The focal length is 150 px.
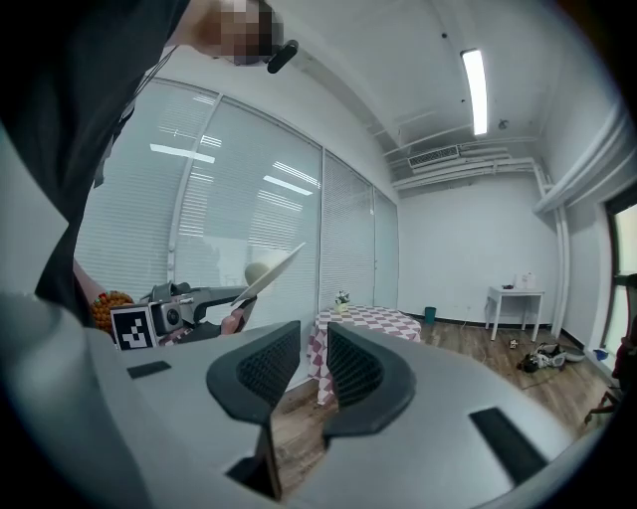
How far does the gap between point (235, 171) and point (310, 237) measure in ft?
2.569

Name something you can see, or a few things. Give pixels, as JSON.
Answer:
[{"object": "plate", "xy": [268, 273]}, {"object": "table", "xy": [364, 324]}]

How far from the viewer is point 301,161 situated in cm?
128.1

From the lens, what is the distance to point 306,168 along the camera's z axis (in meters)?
1.318

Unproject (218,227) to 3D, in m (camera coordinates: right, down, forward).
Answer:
(-0.613, -0.144, 0.832)

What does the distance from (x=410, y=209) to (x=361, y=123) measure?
6.563 ft

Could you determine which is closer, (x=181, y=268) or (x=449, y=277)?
(x=181, y=268)

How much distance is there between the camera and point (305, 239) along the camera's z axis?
1280 millimetres

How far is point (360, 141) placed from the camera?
2038 mm

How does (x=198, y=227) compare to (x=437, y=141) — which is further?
(x=437, y=141)

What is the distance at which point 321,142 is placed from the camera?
1.435 m

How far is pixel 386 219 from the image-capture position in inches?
98.18

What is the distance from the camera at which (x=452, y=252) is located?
89.51 inches

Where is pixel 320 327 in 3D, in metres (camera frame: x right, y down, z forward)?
(0.025, 0.532, 0.965)

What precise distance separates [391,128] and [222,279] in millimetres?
3182

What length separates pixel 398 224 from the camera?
2943 mm

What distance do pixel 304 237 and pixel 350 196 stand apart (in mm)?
911

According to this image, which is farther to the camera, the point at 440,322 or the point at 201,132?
the point at 440,322
